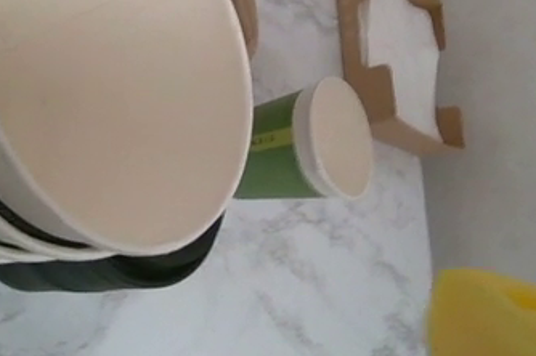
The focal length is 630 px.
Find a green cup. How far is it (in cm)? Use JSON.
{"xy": [310, 149], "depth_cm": 40.7}
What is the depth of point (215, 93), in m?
0.177
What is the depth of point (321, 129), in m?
0.417
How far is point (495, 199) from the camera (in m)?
0.820
